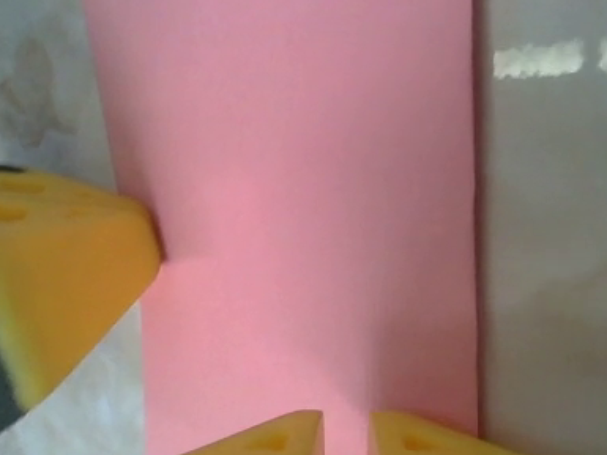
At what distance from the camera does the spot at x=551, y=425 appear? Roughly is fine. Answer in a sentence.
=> From where the picture was taken, the spot at x=551, y=425 is about 8 cm away.
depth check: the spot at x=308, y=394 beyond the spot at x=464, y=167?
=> Yes
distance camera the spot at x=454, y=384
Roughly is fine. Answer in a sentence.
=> The camera depth at the spot at x=454, y=384 is 9 cm.
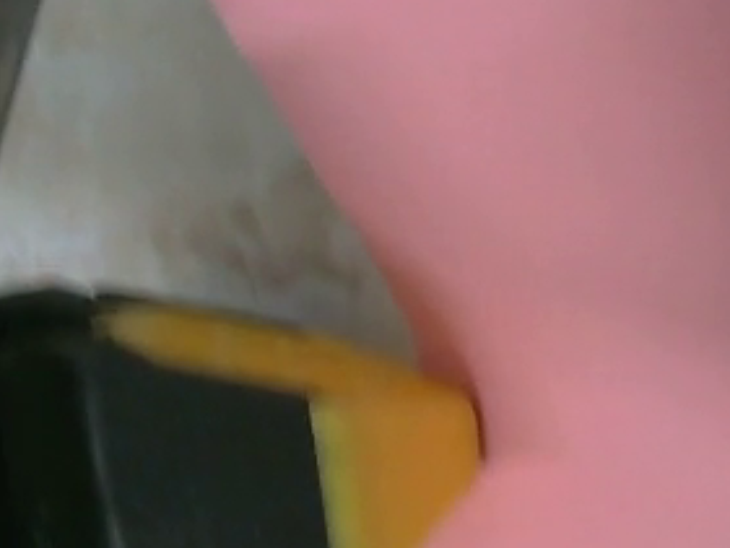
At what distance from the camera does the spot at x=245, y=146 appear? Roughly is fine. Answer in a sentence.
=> From where the picture was taken, the spot at x=245, y=146 is about 22 cm away.
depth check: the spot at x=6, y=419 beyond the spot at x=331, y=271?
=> No
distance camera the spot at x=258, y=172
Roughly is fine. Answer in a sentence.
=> The camera depth at the spot at x=258, y=172 is 22 cm.
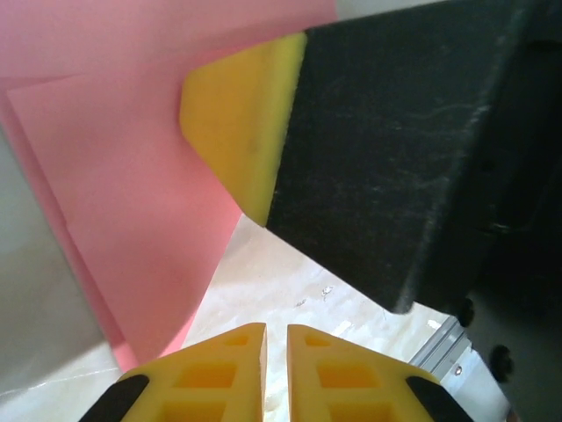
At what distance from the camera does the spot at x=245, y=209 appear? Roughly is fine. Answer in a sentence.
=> From where the picture was taken, the spot at x=245, y=209 is about 7 cm away.
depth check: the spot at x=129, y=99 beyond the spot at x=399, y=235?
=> Yes
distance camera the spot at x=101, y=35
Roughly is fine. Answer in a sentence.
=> The camera depth at the spot at x=101, y=35 is 7 cm.
